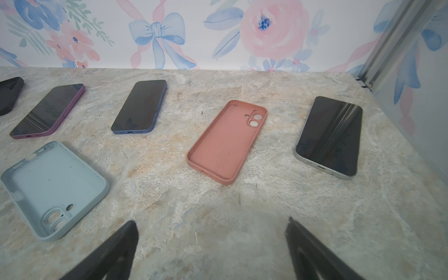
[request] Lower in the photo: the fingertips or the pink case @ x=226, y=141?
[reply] The fingertips are lower in the photo.
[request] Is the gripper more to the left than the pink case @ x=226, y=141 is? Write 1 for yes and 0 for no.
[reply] 1
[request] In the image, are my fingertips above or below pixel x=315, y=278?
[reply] In the image, the fingertips are above pixel x=315, y=278.
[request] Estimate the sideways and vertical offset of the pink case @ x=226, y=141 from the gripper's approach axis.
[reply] In the gripper frame, pointing the fingers straight at the pink case @ x=226, y=141 calls for a shift of 0.025 m to the right and 0.022 m down.
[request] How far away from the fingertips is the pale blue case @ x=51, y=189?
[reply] The gap is 0.237 m.
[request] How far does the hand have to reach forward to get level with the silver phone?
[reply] Approx. 0.141 m.
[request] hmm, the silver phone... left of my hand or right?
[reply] It's right for the silver phone.
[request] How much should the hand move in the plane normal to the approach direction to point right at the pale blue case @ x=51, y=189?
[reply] You'd move 0.208 m to the left and 0.059 m down.
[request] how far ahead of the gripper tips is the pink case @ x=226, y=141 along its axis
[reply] 0.151 m ahead.
